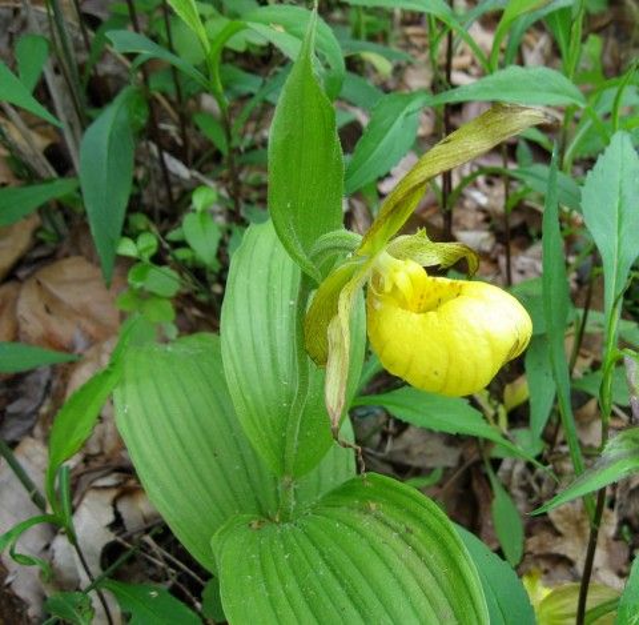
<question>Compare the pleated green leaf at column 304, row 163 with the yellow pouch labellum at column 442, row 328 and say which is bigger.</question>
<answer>The pleated green leaf.</answer>
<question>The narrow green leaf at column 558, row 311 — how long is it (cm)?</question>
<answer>10.3 cm.</answer>
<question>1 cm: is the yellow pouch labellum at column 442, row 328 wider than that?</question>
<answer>Yep.</answer>
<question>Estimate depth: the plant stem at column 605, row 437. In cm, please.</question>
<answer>37.1 cm.</answer>
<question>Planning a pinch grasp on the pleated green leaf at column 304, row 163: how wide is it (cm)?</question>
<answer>2.0 cm.</answer>
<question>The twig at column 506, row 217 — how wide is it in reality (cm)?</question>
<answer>0.2 cm.</answer>
